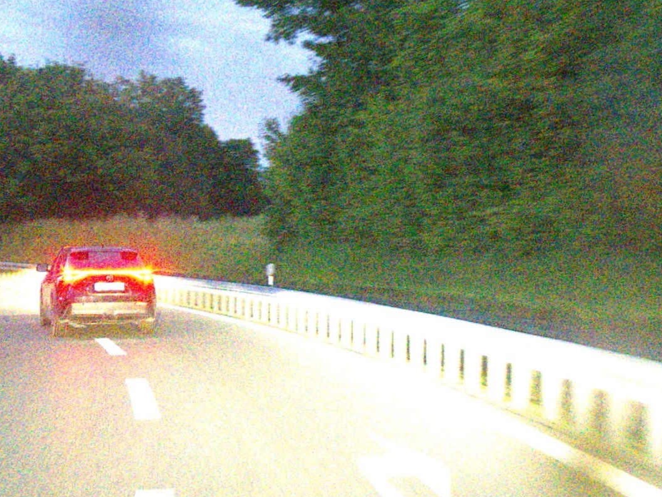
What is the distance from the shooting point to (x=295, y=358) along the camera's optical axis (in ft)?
47.7

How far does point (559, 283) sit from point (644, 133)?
2414mm

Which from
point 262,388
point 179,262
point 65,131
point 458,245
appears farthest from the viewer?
point 65,131

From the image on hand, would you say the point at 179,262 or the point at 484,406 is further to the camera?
the point at 179,262

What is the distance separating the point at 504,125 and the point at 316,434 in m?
10.2

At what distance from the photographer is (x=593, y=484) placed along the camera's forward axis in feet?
22.2

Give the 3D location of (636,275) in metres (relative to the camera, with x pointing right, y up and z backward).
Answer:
(3.99, -0.34, -13.21)

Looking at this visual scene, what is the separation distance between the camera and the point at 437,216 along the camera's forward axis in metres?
21.2

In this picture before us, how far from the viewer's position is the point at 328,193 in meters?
26.0

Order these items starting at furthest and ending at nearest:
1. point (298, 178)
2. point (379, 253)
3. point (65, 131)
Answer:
point (65, 131) > point (298, 178) > point (379, 253)

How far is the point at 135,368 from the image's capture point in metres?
13.6

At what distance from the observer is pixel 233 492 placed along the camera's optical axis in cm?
668

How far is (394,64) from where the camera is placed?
22.2 metres

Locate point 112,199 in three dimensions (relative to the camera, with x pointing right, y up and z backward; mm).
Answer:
(-12529, 2641, -57993)

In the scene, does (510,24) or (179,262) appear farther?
(179,262)

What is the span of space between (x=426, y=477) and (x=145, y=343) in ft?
35.7

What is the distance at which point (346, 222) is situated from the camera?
2507 cm

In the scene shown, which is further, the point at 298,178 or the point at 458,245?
the point at 298,178

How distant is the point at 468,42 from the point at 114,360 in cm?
1169

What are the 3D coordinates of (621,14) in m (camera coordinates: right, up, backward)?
(4.29, 3.31, -15.01)

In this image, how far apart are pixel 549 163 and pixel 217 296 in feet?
42.4

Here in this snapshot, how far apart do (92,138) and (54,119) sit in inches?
92.3

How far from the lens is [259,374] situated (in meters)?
12.9
